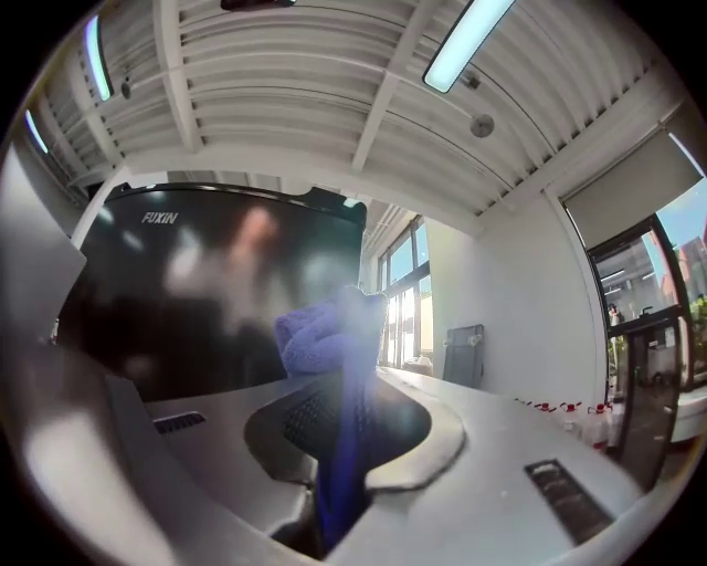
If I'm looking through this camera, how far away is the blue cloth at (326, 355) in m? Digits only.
0.09
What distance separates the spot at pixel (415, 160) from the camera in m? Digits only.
1.53
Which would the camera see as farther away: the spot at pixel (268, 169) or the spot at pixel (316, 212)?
spot at pixel (268, 169)
